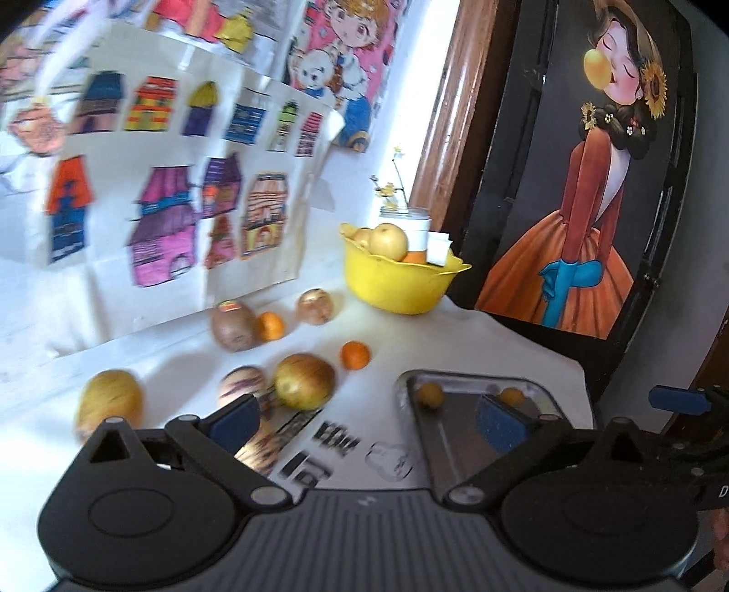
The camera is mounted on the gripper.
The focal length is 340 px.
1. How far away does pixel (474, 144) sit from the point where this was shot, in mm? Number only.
698
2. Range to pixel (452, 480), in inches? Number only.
10.1
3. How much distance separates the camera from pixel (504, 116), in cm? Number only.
67.1
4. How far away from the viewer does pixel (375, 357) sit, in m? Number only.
0.407
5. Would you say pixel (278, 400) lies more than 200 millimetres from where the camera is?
yep
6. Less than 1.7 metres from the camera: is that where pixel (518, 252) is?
yep
